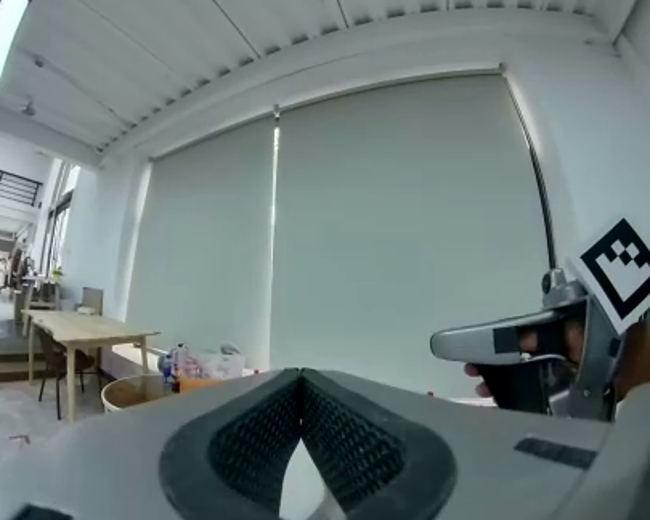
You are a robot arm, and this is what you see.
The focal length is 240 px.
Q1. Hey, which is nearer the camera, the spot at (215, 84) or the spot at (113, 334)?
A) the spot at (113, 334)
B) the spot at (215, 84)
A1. A)

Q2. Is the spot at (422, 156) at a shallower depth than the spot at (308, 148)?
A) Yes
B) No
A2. A)

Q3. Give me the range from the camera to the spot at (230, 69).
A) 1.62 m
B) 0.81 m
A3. A)

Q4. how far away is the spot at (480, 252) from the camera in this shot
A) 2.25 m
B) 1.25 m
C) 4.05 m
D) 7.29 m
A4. B)

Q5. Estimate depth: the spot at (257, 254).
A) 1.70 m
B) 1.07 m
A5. A)

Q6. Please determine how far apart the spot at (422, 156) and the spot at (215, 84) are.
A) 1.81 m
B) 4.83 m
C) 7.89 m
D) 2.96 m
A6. A)

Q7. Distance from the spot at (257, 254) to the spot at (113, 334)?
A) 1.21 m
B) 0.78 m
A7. A)

